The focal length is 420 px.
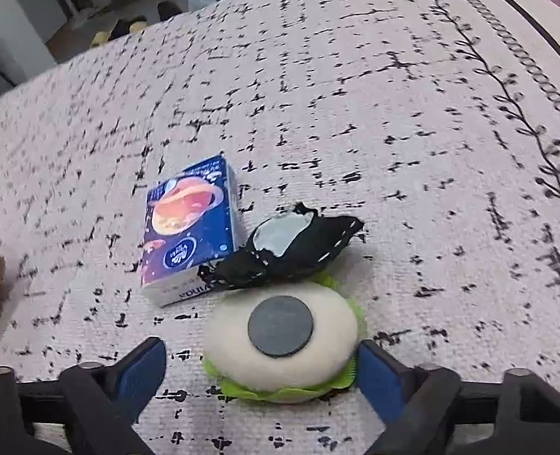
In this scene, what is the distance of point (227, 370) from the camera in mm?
151

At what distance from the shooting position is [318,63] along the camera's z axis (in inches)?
12.33

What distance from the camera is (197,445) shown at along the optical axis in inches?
6.01

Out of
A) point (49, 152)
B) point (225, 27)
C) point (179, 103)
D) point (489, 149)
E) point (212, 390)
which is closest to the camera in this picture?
point (212, 390)

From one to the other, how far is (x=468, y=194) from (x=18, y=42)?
201.2cm

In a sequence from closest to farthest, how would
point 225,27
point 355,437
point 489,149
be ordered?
point 355,437 → point 489,149 → point 225,27

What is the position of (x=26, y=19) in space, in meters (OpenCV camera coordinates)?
(-1.187, -1.010, 1.537)

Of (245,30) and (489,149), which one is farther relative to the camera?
(245,30)

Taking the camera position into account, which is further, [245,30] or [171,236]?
[245,30]

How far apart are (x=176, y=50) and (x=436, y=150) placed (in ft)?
1.051

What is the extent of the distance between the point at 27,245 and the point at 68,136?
0.473 feet

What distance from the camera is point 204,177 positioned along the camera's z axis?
226 millimetres

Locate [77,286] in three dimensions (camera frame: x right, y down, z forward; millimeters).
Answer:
(-123, 35, 231)

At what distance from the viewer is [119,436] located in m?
0.061

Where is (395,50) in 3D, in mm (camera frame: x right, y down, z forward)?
(90, -138, 296)

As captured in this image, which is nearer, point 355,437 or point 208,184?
point 355,437

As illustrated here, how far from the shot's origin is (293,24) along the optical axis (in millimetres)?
373

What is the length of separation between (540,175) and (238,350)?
0.555 ft

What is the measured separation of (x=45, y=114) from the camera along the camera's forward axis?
447 mm

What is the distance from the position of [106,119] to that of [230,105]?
0.137 m

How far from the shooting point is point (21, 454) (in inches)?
1.93

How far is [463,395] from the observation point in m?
0.079

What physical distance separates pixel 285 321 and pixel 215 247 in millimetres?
58
